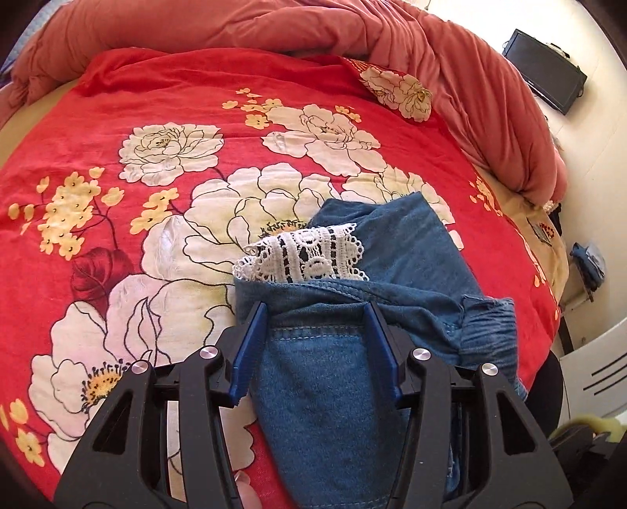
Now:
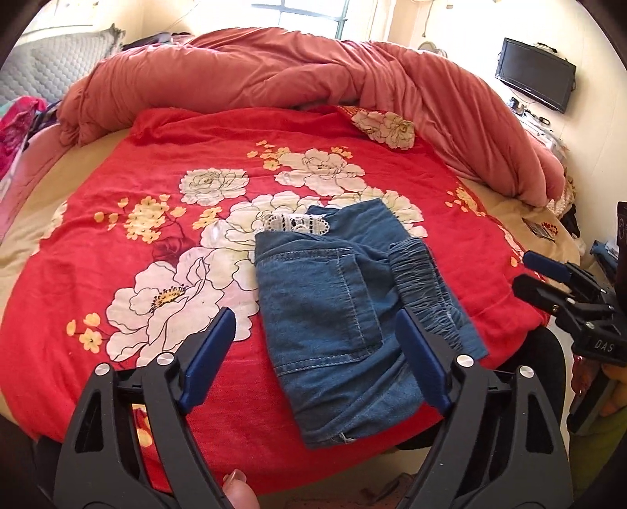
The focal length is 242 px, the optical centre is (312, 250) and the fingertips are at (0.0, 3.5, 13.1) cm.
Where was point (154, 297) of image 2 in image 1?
[82, 383]
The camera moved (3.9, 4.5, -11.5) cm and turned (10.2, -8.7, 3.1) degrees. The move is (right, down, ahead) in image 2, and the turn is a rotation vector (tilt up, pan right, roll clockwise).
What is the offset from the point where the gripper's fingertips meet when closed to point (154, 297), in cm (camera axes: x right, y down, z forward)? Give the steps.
In image 1: (82, 383)
Lens distortion: too large to triangulate
Depth by eye ≈ 18.5 cm
Right of the camera ≈ -14.5 cm
Down from the camera ≈ 4.3 cm
Offset = (right, down, depth) − fingertips = (-14.5, 4.3, 18.5) − (0.0, 3.5, 13.1) = (-14.5, 0.8, 5.4) cm
Would the fingertips close on that exact spot? no
